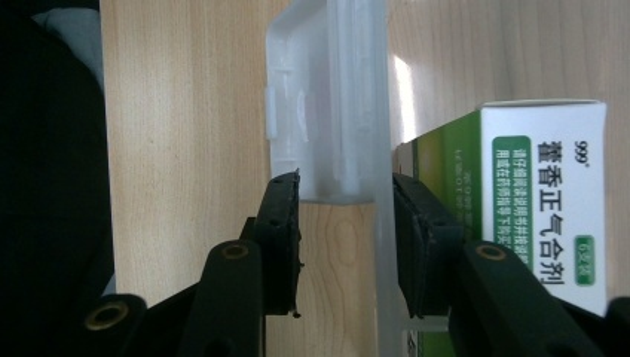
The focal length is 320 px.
line length the surface at [412, 210] to the surface at [535, 167] ... 0.030 meters
the surface at [143, 168] to the surface at [343, 338] straight line ... 0.143 meters
the surface at [143, 168] minus the surface at [528, 271] depth ... 0.113 meters
camera depth of the surface at [189, 87] ... 0.177 meters
the surface at [147, 271] distance from lens ... 0.178 meters
estimated 3D distance, the surface at [189, 87] to the surface at [147, 271] ... 0.104 meters
estimated depth of the surface at [412, 210] ... 0.080 meters
